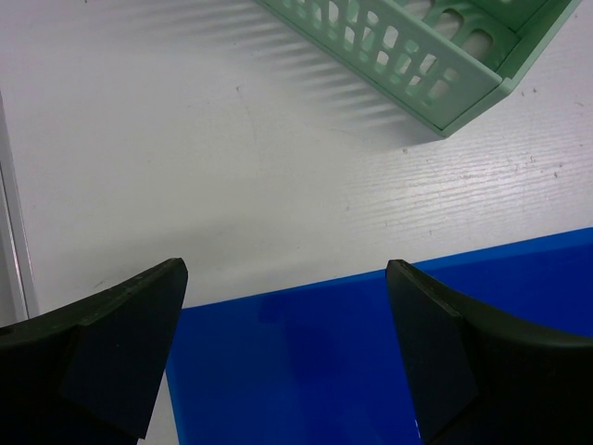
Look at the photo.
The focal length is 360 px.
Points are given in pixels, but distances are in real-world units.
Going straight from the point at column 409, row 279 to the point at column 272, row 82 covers 0.182 metres.
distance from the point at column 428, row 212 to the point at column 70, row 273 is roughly 0.257 metres
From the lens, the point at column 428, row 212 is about 0.241 metres away.
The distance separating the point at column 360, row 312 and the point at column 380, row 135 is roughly 0.120 metres.
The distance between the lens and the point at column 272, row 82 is 0.249 metres.
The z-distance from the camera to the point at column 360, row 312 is 0.244 metres.
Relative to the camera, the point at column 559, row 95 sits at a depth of 0.235 metres.
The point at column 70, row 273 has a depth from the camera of 0.262 metres.
